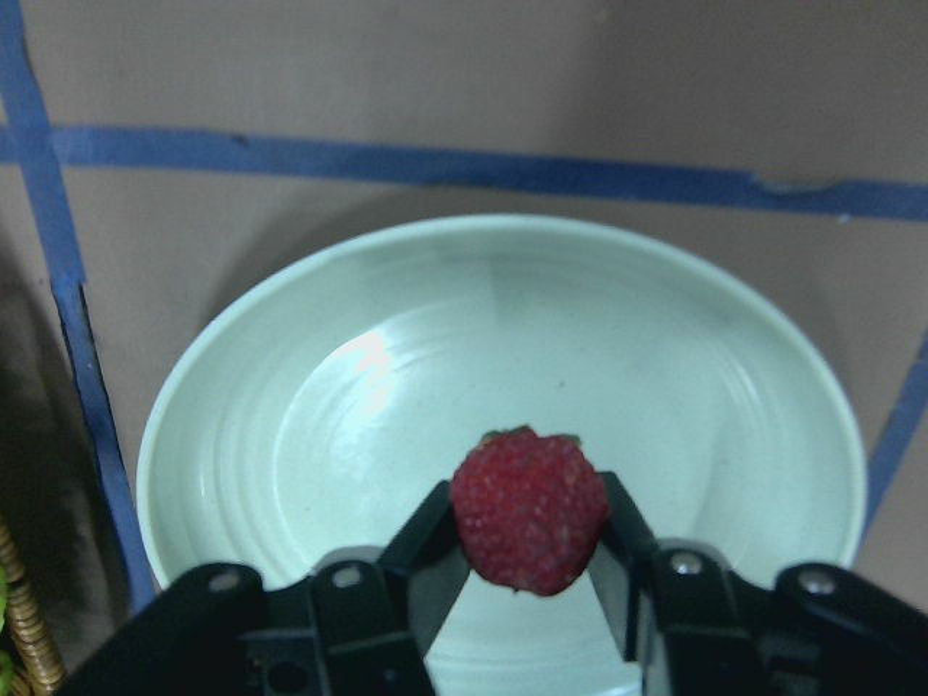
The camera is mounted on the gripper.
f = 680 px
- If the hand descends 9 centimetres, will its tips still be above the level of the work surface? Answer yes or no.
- no
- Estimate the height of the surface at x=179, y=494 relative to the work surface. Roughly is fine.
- approximately 2 centimetres
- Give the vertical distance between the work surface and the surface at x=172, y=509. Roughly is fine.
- approximately 2 centimetres
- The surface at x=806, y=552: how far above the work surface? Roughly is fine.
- approximately 2 centimetres
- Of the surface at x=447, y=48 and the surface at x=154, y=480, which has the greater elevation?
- the surface at x=154, y=480
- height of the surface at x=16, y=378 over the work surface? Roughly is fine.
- approximately 0 centimetres
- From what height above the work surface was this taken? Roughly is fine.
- approximately 16 centimetres
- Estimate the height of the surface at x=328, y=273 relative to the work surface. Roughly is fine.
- approximately 2 centimetres
